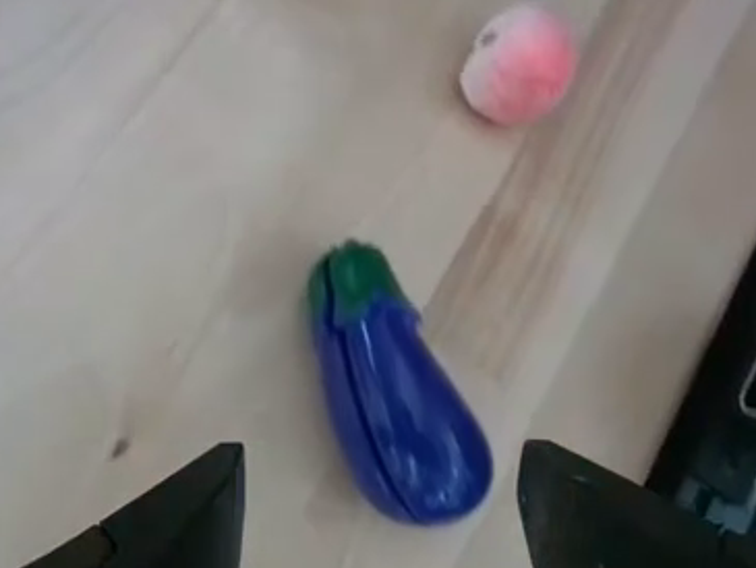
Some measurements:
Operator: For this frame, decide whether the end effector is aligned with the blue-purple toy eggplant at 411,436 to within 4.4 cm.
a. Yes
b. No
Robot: a.
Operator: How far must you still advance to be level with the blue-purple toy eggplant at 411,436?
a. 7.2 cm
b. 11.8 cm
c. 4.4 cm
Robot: c.
